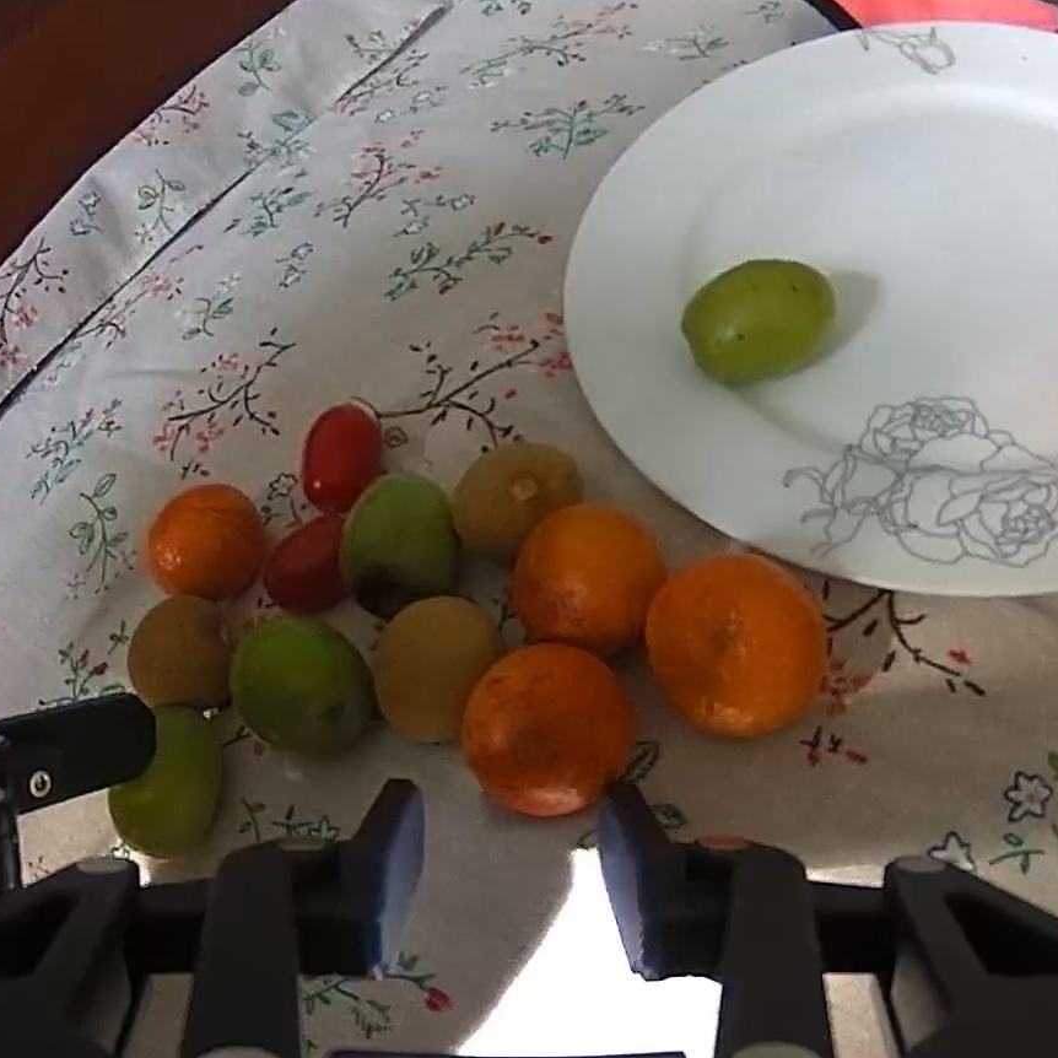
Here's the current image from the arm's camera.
Operator: To get the green fruit located at column 760, row 319 centred in the shot as soon as possible, should the camera turn left or right?
1) right
2) left
Robot: 1
Operator: In normalised coordinates running from -1 at the left edge to +1 at the right edge, is the orange fruit located at column 733, row 630's horizontal coordinate positive or negative?
1) negative
2) positive
Robot: 2
